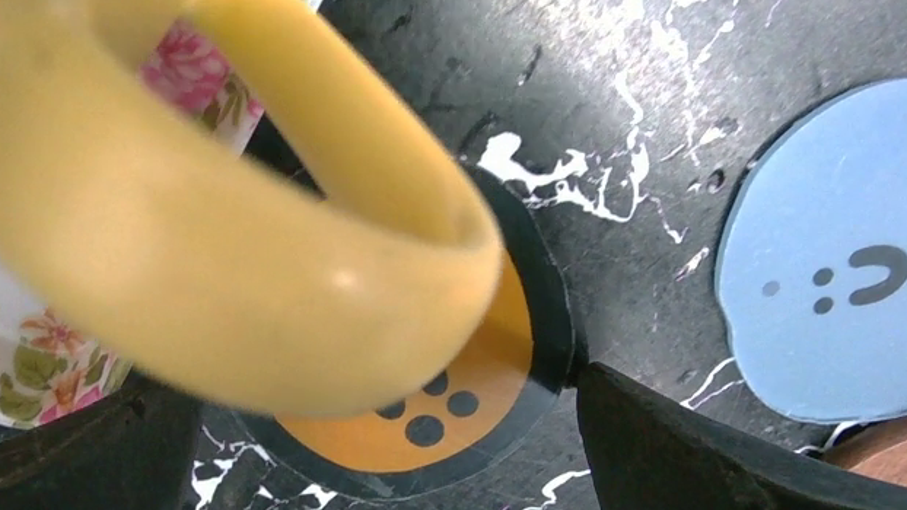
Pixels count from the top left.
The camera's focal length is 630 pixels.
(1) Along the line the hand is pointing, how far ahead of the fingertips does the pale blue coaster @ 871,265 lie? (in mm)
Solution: approx. 12 millimetres
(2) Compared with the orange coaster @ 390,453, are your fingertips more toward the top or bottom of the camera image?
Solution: top
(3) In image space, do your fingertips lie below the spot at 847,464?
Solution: no
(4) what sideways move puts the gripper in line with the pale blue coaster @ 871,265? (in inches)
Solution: right: 4.2 inches
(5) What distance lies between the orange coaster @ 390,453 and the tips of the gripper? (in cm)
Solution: approx. 2.4 centimetres
